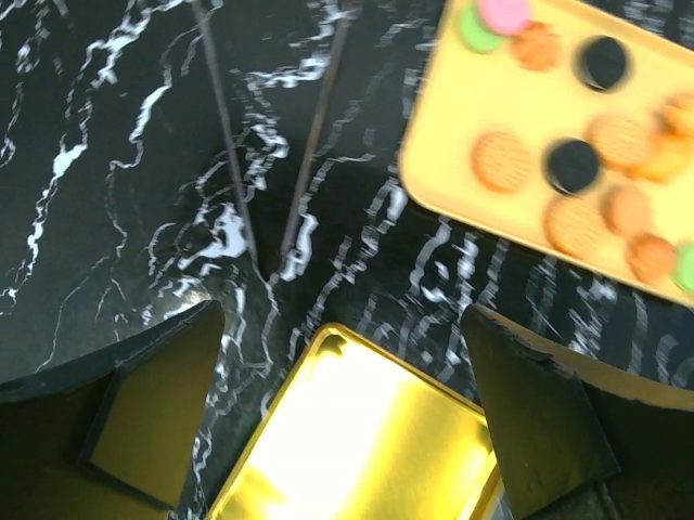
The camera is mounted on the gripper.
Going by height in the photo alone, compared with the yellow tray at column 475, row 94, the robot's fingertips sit lower.
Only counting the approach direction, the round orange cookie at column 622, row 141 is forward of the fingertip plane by 22.4 centimeters.
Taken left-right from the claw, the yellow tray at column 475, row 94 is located 10.5 centimeters to the right.
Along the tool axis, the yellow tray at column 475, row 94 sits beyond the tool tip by 25.1 centimeters.
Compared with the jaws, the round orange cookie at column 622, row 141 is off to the right.
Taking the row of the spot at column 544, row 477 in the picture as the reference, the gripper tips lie above it.
